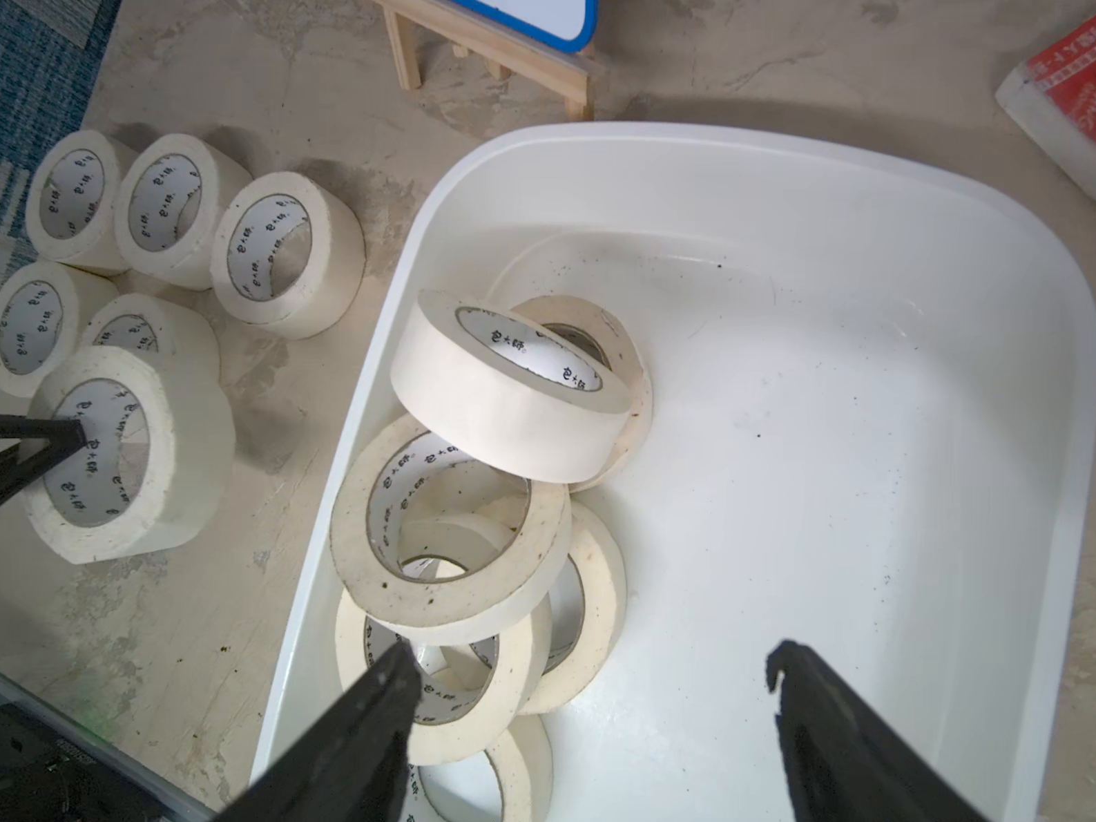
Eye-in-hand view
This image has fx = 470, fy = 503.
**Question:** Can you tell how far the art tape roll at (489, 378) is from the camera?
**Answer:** Judging by eye, the art tape roll at (489, 378) is 7.4 inches from the camera.

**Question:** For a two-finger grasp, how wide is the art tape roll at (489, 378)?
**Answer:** Side to side, the width of the art tape roll at (489, 378) is about 4.1 inches.

